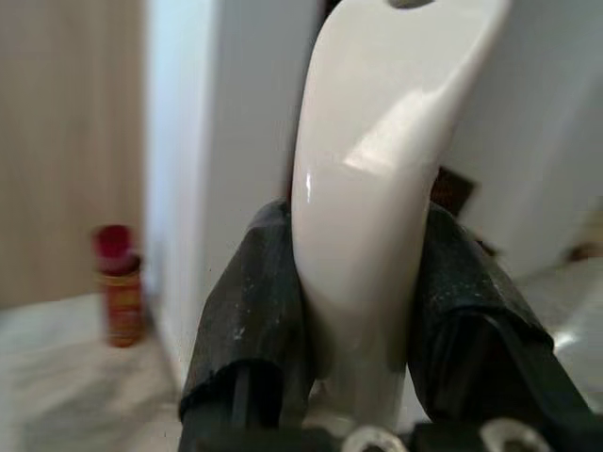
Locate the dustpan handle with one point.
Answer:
(377, 179)

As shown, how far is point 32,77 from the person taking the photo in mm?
782

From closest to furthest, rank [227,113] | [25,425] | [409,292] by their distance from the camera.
[409,292]
[227,113]
[25,425]

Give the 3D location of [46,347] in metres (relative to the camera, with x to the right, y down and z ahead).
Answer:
(-0.619, 0.308, 0.919)

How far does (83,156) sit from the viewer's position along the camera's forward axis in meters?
0.878

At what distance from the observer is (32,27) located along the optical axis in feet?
2.482

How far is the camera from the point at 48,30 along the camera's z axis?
765 millimetres

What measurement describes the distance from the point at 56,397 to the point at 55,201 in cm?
44.2

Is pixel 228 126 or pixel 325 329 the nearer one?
pixel 325 329

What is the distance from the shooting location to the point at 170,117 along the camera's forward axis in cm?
71.6

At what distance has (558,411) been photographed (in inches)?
2.69

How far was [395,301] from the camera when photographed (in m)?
0.060

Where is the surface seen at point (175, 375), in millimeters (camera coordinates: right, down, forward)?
(-283, 346, 847)

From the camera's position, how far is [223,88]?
489mm

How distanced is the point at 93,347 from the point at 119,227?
33.3 cm

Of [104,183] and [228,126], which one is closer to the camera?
[228,126]

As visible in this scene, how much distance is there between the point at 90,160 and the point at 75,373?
0.494m

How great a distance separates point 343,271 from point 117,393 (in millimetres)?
982
